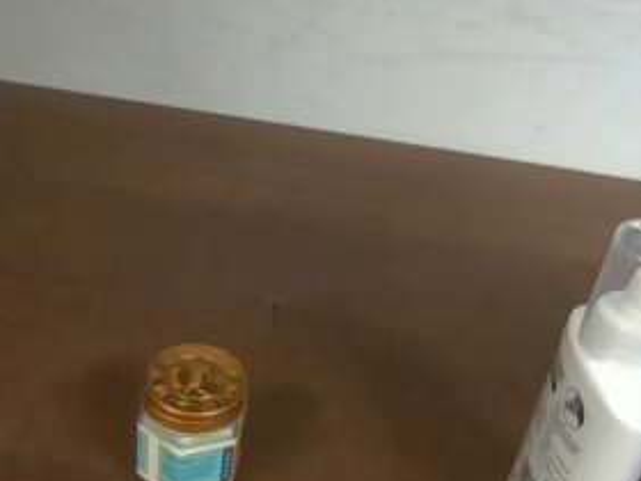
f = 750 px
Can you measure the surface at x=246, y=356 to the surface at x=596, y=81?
approx. 15.3 in
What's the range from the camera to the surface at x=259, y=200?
approx. 20.3 in
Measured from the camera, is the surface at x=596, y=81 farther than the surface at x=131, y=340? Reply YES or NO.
YES
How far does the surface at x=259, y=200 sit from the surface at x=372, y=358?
approx. 6.7 in
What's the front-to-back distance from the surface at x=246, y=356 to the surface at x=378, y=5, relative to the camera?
approx. 8.1 in
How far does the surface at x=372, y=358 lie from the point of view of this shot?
approx. 15.3 in
